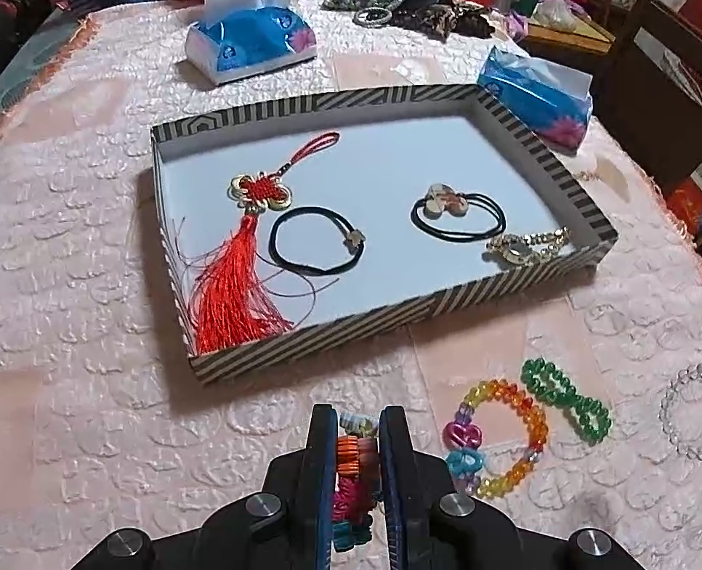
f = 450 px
Input: Using depth, how far is the spot at [394, 432] from the spot at [81, 147] (centimetres)? Format: JSON
Output: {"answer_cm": 42.5}
Input: Looking at this photo, what's the depth of the spot at [2, 269] (centimetres)? Format: JSON
Output: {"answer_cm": 28.2}
Input: Estimate the distance between the camera and the spot at [81, 147]. I need it in centimetres. Format: JSON
Output: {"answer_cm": 37.2}
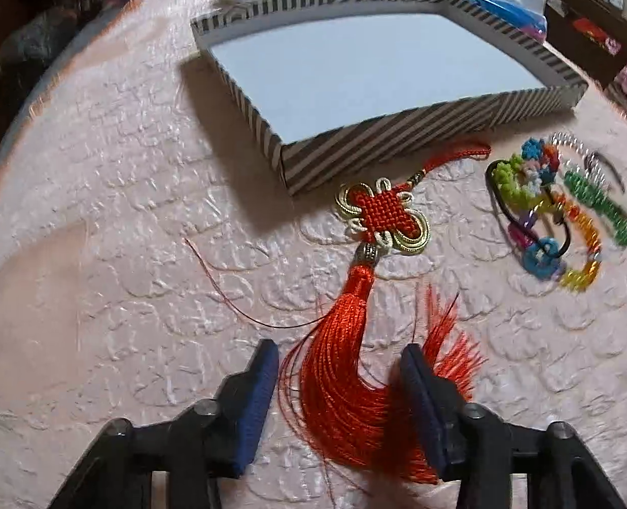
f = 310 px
Input: Using depth, how far is the spot at [322, 379] from the spot at [589, 385] (centimetres)? Format: JSON
Output: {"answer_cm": 14.6}
Input: Looking at this photo, what's the depth of the spot at [124, 192] (centimetres)? Format: JSON
Output: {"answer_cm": 16.6}
Input: Estimate the distance between the camera and the spot at [589, 385]. I need it in centimetres. Format: JSON
Output: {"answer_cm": 10.7}
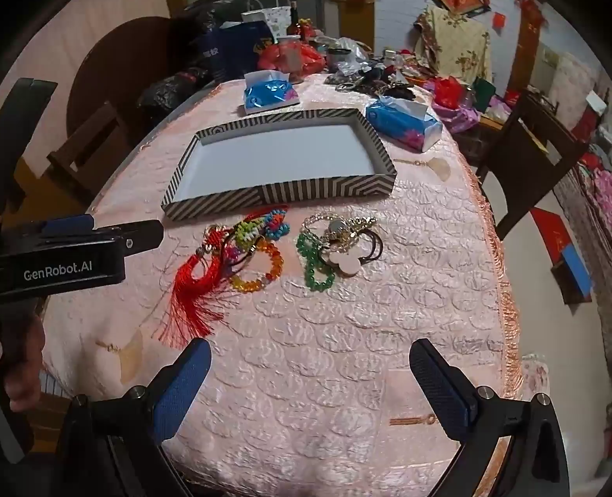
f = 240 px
Input: Using depth, how far is the spot at [139, 274] from the spot at [371, 74] (centimetres)? Format: JSON
Output: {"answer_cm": 74.6}
Input: Looking at this photo, what's the depth of the spot at [425, 249] (centimetres)? Format: JSON
Output: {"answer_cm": 26.6}
Input: Estimate the distance between the camera and the spot at [172, 127]. I need it in centimetres. Format: JSON
Output: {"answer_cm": 55.4}
